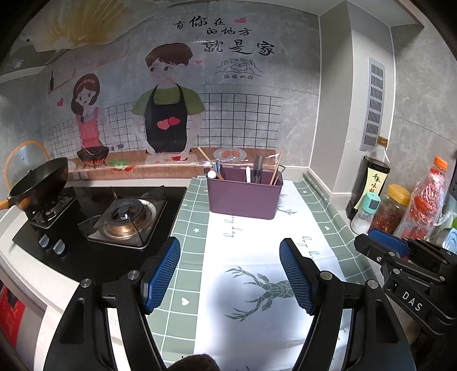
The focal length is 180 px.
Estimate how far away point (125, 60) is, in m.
0.415
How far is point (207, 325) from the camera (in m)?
0.222
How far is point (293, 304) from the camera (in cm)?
25.1
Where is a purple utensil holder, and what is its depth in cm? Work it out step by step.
Location: (232, 196)
Opposite edges: (207, 187), (279, 196)
Size in the image = √((279 − 207)² + (196 − 187)²) = 73 px
Real size ≈ 18.0 cm
Distance from the camera = focal length × real size ÷ size in the image = 180 × 18.0 ÷ 73 = 44.4 cm
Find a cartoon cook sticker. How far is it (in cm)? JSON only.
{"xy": [165, 107], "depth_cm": 52.8}
